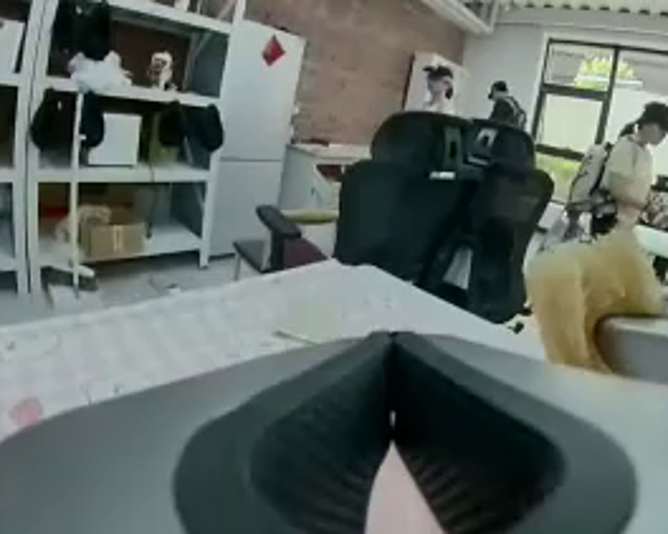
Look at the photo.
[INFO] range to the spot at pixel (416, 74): 3.6 m.
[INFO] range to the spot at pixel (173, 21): 1.7 m.
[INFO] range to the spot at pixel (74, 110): 1.5 m.
